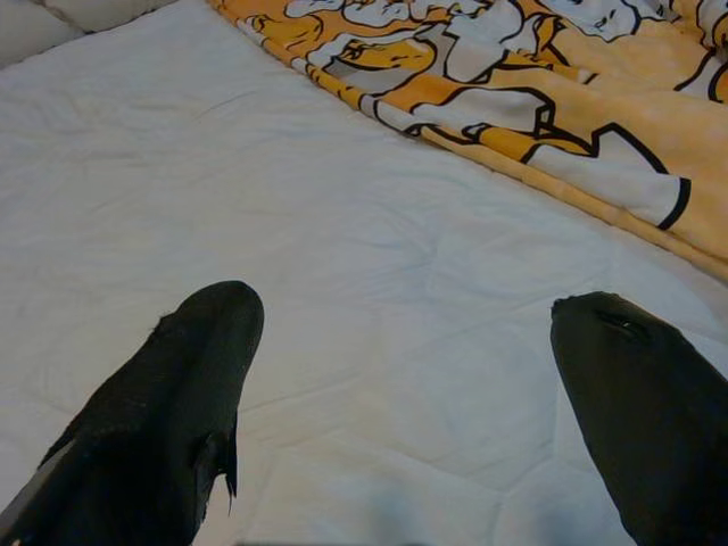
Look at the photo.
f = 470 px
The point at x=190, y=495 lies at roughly 7.0 cm from the camera.
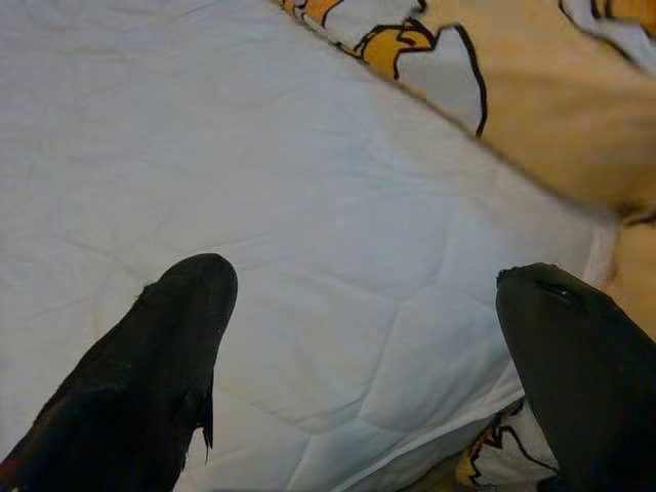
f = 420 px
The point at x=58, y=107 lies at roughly 49.1 cm from the camera.
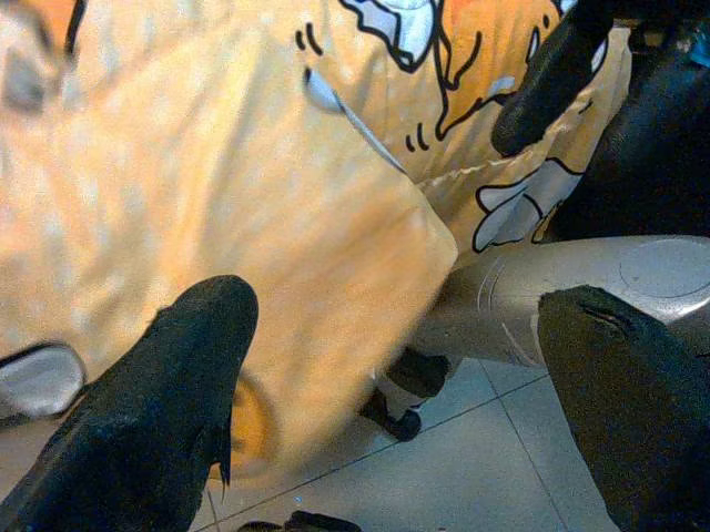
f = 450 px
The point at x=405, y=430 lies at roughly 80.6 cm from the camera.
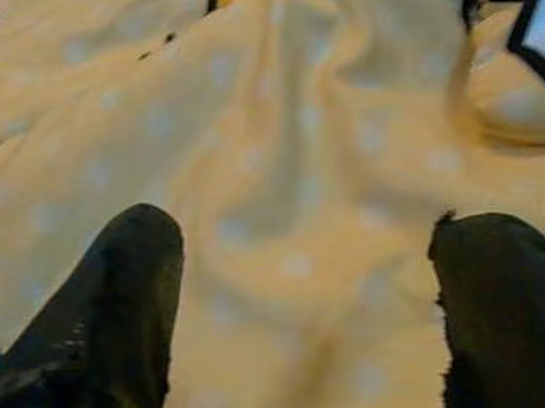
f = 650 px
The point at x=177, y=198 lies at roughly 23.7 cm from the camera.
